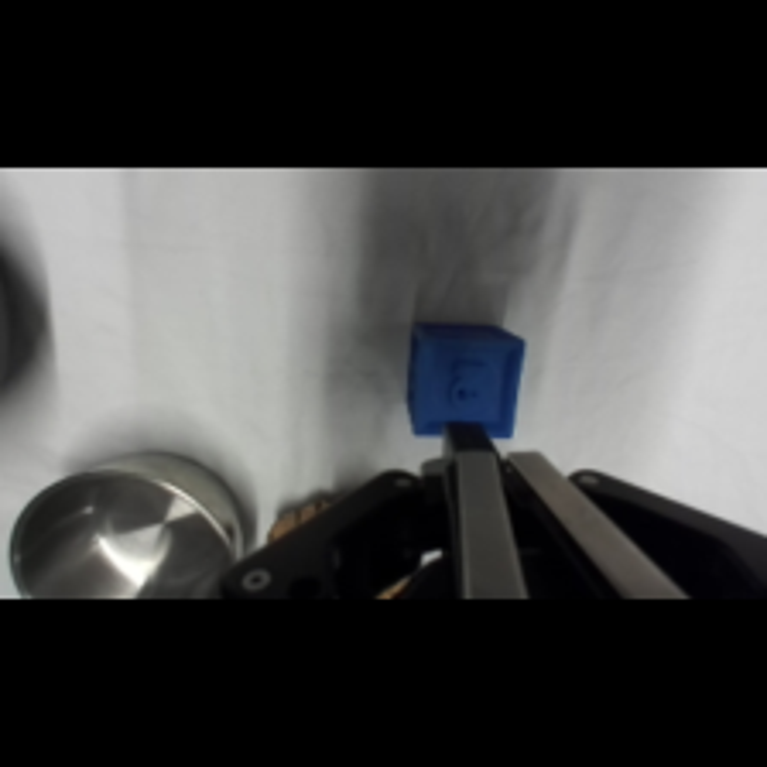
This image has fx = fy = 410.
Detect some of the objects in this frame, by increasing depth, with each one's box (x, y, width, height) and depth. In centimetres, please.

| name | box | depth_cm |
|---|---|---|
| blue cube | [407, 325, 117, 113] | 21.8 |
| silver metal bowl | [10, 455, 233, 144] | 29.3 |

